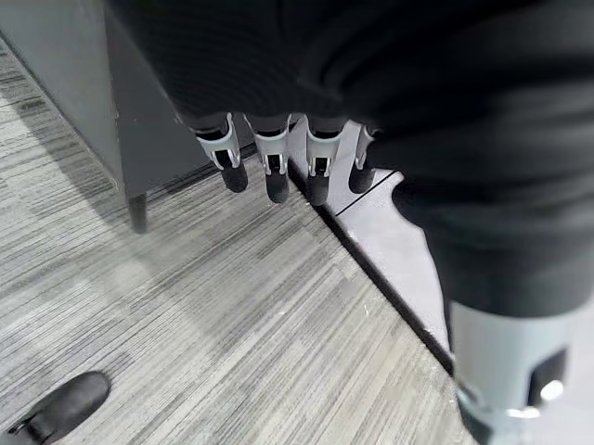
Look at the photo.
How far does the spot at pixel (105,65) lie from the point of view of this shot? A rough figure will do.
Approximately 236 mm.
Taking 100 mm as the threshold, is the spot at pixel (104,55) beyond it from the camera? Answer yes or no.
Yes.
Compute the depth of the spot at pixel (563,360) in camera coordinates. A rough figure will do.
Approximately 74 mm.
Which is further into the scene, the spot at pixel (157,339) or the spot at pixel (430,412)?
The spot at pixel (430,412).
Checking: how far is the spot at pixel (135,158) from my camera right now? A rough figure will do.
Approximately 337 mm.
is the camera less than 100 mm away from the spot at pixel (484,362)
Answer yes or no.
Yes.
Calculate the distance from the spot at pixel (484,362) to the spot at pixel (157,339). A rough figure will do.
Approximately 586 mm.
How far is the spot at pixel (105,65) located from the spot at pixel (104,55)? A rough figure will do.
Approximately 10 mm.
